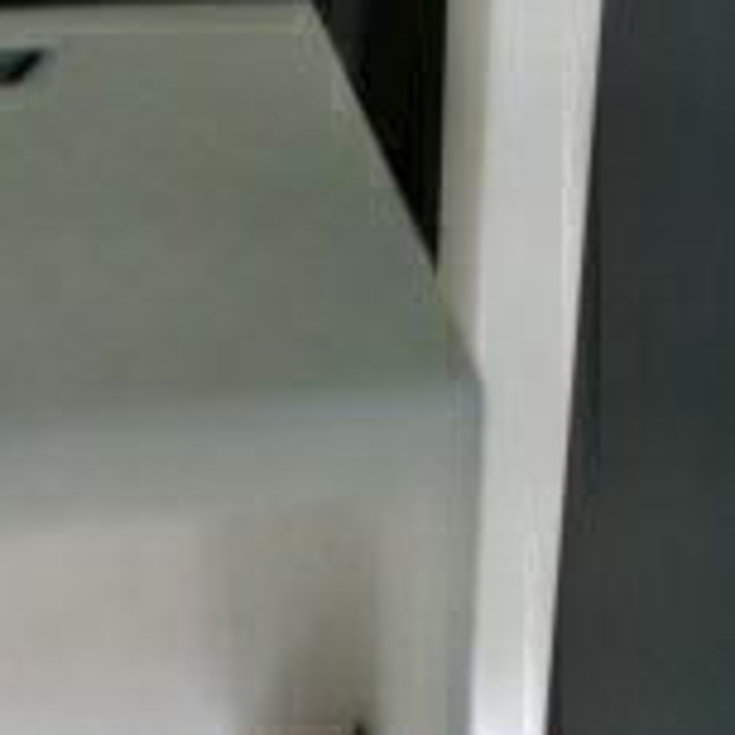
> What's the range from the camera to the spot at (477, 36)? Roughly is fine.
Its depth is about 15cm.
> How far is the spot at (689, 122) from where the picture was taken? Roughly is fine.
Maybe 18cm.
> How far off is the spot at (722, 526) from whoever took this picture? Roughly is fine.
About 20cm from the camera.
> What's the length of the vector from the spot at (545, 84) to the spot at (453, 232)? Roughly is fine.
It's about 3cm.
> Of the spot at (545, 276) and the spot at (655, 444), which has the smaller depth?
The spot at (545, 276) is nearer the lens.
